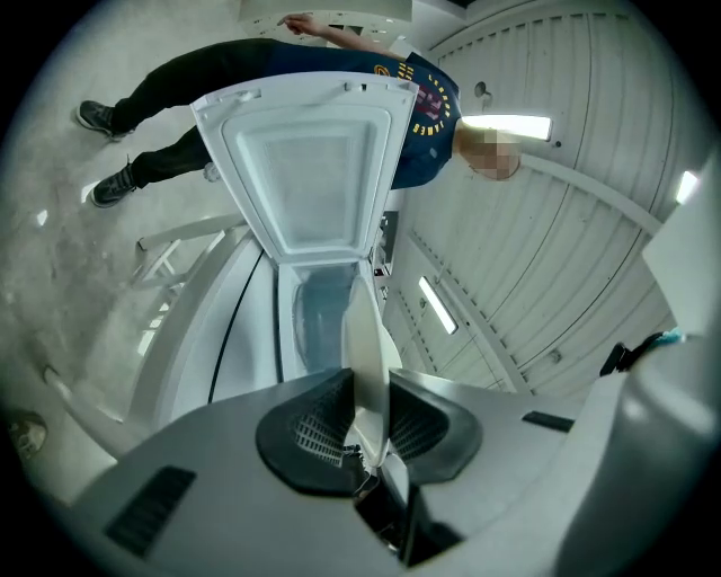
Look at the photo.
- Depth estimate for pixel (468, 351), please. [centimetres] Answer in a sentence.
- Pixel (468, 351) sits 233.6 centimetres from the camera.
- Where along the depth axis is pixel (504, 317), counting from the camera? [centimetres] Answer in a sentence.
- Pixel (504, 317) lies at roughly 172.0 centimetres from the camera.
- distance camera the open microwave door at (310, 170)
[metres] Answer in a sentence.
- Measured from the camera, the open microwave door at (310, 170) is 0.200 metres away.
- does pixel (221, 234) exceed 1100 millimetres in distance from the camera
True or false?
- false
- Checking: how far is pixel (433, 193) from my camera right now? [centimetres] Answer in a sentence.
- Pixel (433, 193) has a depth from the camera of 282.1 centimetres.
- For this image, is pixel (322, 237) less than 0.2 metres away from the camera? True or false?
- false
